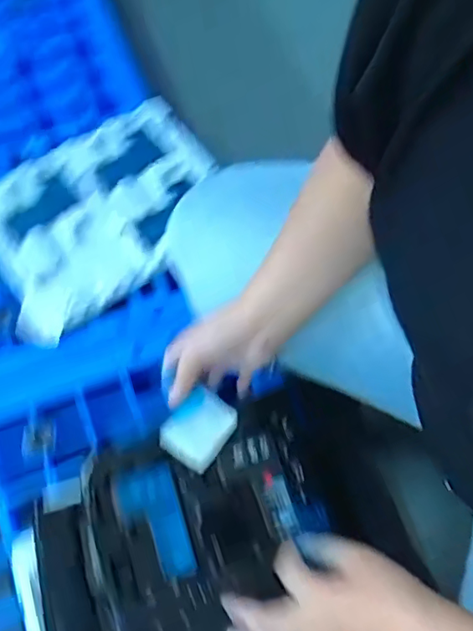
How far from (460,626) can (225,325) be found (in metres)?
0.27

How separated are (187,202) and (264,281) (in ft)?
0.55

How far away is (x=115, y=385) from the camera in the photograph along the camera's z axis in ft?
2.01

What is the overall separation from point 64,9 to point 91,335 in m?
0.57

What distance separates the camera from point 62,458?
575 millimetres

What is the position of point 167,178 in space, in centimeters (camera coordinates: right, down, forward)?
(-8.8, -17.3, 71.1)

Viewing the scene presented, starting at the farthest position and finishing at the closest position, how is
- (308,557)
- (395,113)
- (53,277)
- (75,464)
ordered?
(53,277) > (75,464) > (308,557) > (395,113)

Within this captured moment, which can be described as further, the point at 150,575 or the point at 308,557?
the point at 150,575

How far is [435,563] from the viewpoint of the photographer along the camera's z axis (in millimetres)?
616

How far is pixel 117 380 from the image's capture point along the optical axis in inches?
24.17

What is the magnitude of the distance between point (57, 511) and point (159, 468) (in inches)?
4.31

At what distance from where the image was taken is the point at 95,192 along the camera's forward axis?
2.300ft

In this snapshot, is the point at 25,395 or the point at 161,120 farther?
the point at 161,120

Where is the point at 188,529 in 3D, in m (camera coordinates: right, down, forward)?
(-0.043, 0.193, 0.506)

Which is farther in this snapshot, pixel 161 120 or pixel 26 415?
pixel 161 120

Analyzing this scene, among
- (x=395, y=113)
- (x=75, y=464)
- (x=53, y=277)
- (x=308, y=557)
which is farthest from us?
(x=53, y=277)

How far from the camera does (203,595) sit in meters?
0.48

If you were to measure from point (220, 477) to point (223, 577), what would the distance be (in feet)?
0.28

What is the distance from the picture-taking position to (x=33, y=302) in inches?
25.15

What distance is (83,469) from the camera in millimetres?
544

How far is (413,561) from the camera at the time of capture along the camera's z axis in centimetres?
61.8

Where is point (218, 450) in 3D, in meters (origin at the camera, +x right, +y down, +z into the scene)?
(-0.018, 0.128, 0.533)

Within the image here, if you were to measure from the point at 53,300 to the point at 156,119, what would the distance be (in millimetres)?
280
